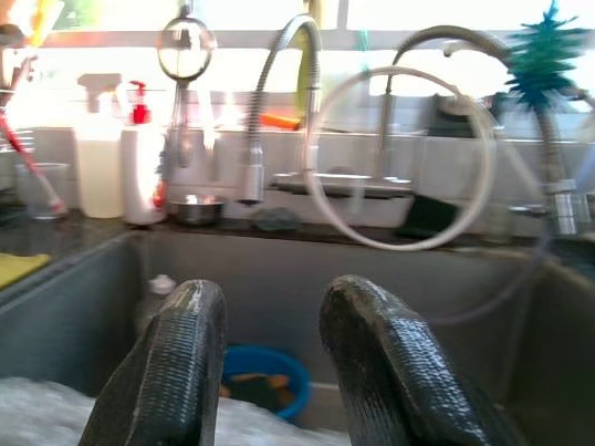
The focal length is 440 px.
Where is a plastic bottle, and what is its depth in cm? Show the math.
Position in the image: (160, 287)
Edges: (136, 322), (167, 276)
Apparent span = sqrt((167 - 136)^2 + (322 - 276)^2) = 55 px
Actual span: about 7.8 cm
Distance = focal length * actual span / apparent span = 440 * 7.8 / 55 = 62.4 cm
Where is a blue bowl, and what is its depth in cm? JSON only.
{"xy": [244, 359], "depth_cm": 64.9}
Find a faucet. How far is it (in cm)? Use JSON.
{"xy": [252, 182], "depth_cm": 42.2}
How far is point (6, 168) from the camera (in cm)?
68.9
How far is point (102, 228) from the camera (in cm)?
61.1
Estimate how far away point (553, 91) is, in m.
0.385
